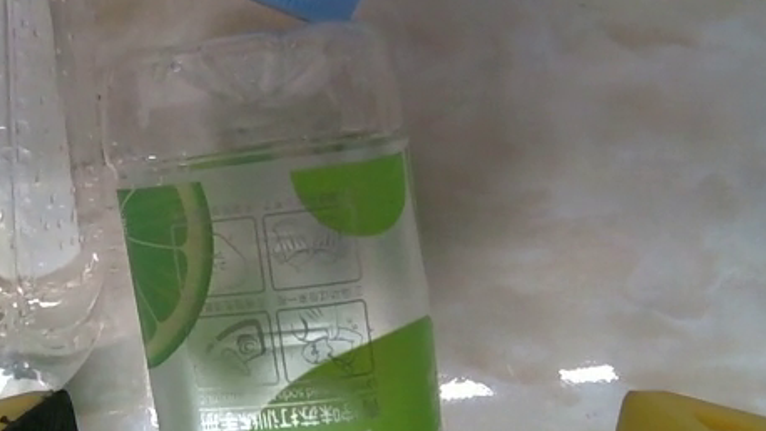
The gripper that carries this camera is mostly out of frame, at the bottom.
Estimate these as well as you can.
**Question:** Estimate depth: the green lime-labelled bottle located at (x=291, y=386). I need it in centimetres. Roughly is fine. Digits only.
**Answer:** 11

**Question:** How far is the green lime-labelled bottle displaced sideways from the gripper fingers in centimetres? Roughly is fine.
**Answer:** 1 left

